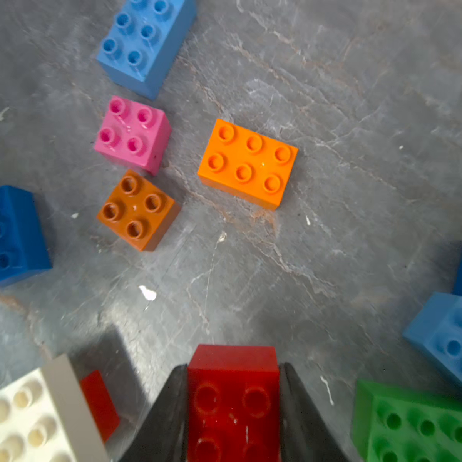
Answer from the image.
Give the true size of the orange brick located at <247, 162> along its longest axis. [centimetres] 4.8 cm
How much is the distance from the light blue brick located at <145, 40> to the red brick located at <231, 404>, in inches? 6.8 in
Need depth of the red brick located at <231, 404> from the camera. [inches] 3.4 in
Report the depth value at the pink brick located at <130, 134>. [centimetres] 14.5 cm
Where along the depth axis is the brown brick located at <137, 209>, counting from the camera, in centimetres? 14.1 cm
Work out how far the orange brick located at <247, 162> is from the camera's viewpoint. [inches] 5.6 in
